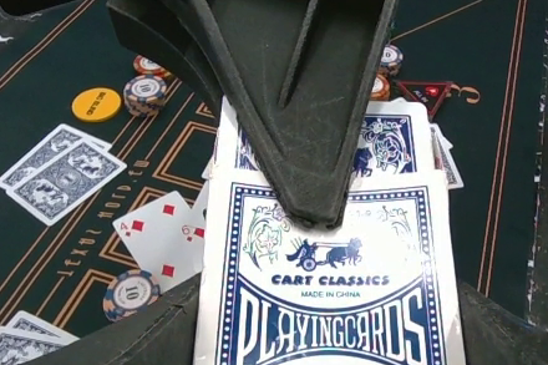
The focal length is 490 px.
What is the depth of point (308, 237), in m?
0.13
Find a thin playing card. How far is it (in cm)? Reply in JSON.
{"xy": [79, 171], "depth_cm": 45.4}
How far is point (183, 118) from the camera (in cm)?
50.2
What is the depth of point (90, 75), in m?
0.53
